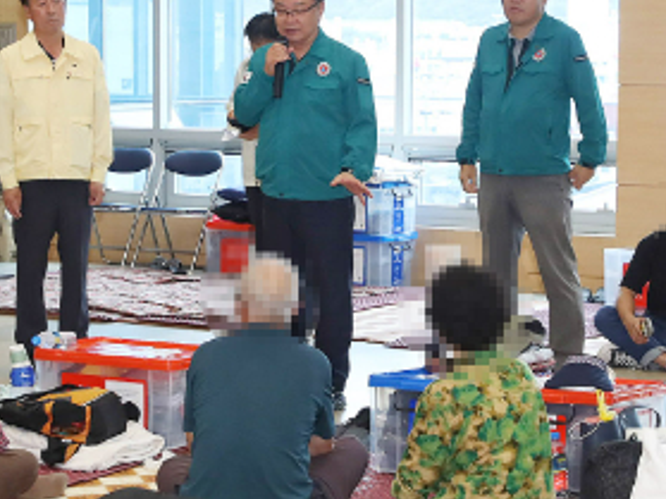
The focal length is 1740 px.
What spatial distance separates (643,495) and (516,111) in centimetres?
376

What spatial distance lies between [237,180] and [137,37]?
4.52 ft

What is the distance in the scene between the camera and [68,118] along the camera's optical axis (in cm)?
733

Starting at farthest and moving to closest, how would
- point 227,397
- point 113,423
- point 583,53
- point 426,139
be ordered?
1. point 426,139
2. point 583,53
3. point 113,423
4. point 227,397

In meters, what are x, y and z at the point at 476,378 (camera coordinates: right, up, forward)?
(0.39, -0.35, 4.77)

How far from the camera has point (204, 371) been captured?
4968 millimetres

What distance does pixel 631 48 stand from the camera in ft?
35.4

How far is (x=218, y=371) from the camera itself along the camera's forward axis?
4.93 m

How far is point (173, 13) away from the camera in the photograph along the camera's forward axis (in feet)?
42.3

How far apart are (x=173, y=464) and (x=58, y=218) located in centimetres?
218

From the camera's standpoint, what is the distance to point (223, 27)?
12.7m

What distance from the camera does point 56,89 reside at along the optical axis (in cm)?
734

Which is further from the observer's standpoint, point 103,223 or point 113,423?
point 103,223

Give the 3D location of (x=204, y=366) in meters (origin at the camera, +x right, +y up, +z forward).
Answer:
(-0.37, -0.33, 4.96)

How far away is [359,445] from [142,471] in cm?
115

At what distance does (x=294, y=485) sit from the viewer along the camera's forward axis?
201 inches

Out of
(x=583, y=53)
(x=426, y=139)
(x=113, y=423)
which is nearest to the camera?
(x=113, y=423)

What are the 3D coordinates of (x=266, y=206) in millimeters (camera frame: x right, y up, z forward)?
(-266, 171, 6912)

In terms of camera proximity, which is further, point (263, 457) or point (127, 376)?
point (127, 376)

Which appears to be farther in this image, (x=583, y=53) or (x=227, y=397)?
(x=583, y=53)

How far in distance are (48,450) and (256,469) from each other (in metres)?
1.45

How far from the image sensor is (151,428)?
6.70m

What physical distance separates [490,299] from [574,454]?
1372 mm
